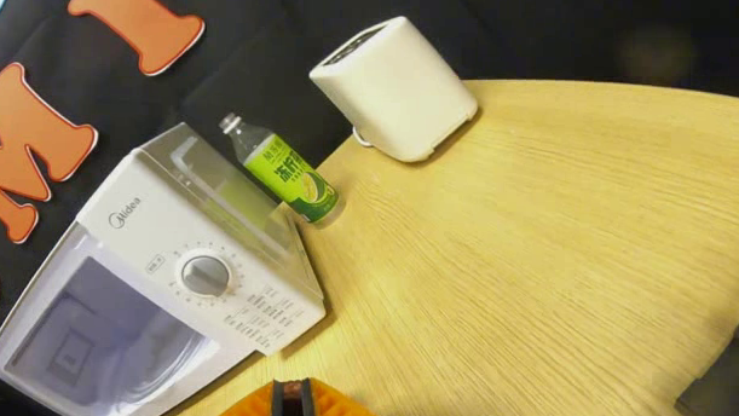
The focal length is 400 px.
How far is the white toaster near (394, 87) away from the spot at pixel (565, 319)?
30.4 cm

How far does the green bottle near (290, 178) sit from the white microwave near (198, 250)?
22.2 cm

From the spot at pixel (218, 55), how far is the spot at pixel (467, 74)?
53.4 cm

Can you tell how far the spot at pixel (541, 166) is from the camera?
32.6 cm

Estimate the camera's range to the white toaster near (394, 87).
39.6 cm

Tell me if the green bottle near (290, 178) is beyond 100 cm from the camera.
no

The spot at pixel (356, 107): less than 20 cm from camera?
no

